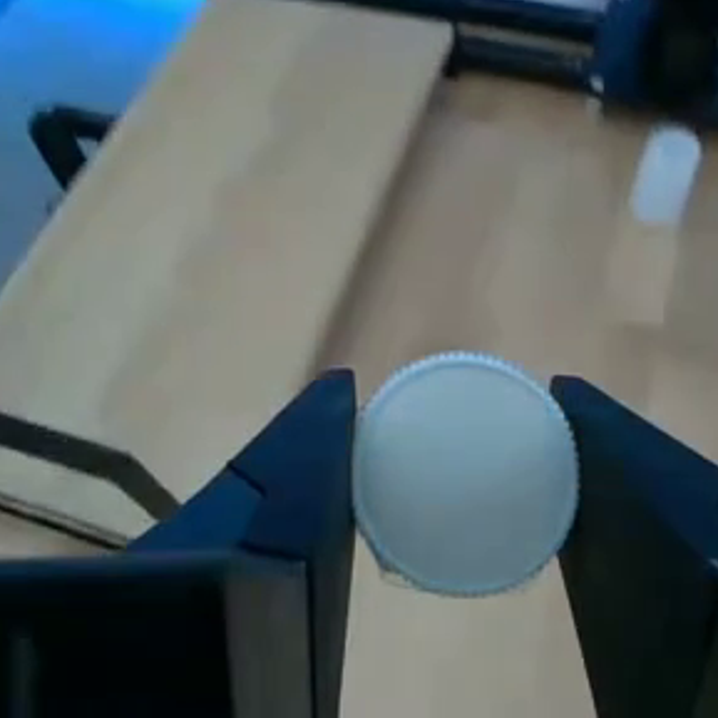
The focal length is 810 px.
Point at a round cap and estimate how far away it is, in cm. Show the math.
Position in the image: (465, 455)
Edges: (465, 354), (465, 595)
Span in the image = 595 − 354 = 241 px
Actual span ≈ 2.7 cm
Depth = focal length × actual span ÷ span in the image = 810 × 2.7 ÷ 241 = 9.1 cm
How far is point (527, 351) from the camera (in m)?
0.486
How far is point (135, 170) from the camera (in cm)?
52.5
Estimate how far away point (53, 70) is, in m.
1.956
